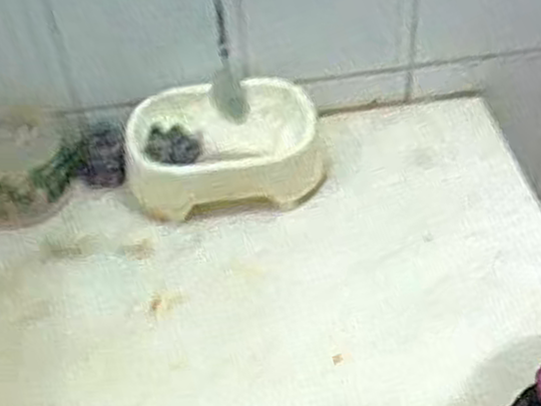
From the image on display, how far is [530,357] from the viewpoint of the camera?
0.558 m

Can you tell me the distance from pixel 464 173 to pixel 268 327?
8.98 inches

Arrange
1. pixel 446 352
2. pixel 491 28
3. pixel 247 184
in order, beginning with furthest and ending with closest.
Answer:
1. pixel 491 28
2. pixel 247 184
3. pixel 446 352

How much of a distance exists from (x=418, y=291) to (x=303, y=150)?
14.9 centimetres

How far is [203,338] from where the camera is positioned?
582 millimetres

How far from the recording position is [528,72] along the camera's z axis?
0.745 m

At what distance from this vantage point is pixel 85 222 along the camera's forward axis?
666 mm

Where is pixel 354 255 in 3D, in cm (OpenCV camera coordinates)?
(6.7, 4.1, 63.2)

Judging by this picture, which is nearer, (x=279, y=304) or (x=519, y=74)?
(x=279, y=304)

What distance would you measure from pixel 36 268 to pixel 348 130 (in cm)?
29.1

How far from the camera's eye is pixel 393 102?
748 mm

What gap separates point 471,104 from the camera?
0.743 meters

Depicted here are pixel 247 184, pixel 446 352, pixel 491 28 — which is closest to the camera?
pixel 446 352

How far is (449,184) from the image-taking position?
26.73 inches

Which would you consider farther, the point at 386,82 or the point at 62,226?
the point at 386,82

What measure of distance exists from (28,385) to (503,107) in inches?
19.53

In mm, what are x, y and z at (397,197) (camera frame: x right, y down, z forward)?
(108, -4, 674)

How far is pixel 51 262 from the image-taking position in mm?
645

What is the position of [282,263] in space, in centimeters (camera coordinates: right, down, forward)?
(0.9, 4.7, 62.7)

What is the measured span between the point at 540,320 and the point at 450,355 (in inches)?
2.86

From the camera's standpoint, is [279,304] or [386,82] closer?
[279,304]

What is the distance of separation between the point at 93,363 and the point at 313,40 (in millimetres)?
388

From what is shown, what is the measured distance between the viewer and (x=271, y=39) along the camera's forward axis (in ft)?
2.531
